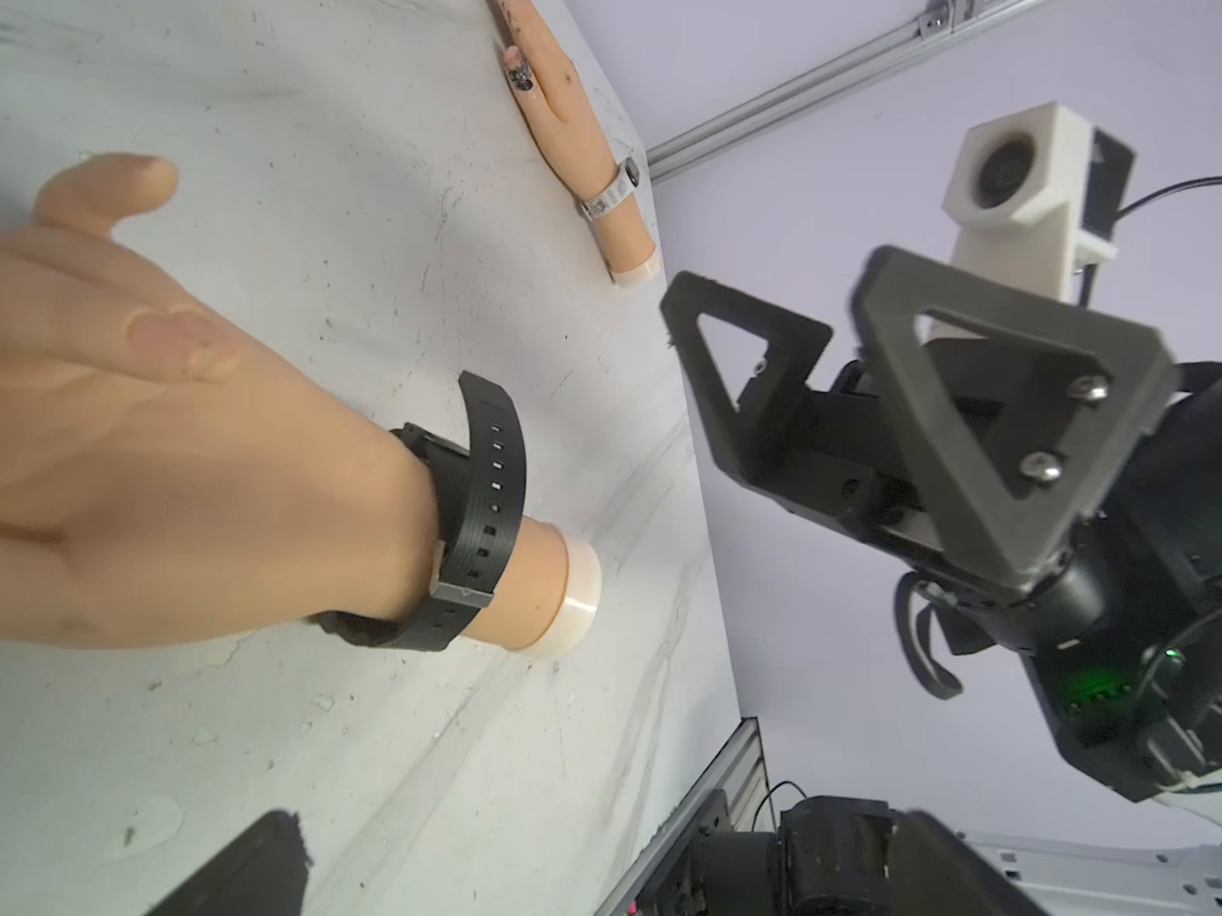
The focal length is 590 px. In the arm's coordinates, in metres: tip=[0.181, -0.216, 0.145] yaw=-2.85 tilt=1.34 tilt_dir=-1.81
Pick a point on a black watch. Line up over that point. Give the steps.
Black watch: pixel (484, 476)
Where the gripper would land: (120, 860)
Error right in the picture ≈ 0.026 m
Error up in the picture ≈ 0.097 m
Picture right, in the arm's axes = (cos(yaw), sin(yaw)) = (cos(-2.85), sin(-2.85)) = (-0.958, -0.287)
Picture up, in the arm's axes = (-sin(yaw), cos(yaw)) = (0.287, -0.958)
Move = error right × picture right + error up × picture up = 0.026 × (-0.958, -0.287) + 0.097 × (0.287, -0.958) = (0.003, -0.100) m
New position = tip + move = (0.181, -0.216) + (0.003, -0.100) = (0.184, -0.316) m
Distance to move = √(0.003² + (-0.100)²) = 0.100 m
Lined up already (within 0.02 m)? 0.100 ≥ 0.02, so no
